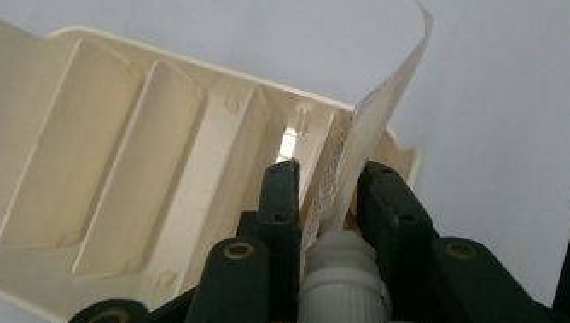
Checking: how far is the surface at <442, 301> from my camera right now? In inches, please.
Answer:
2.5 inches
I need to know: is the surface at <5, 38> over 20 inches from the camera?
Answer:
No
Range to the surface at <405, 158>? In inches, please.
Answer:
7.2 inches
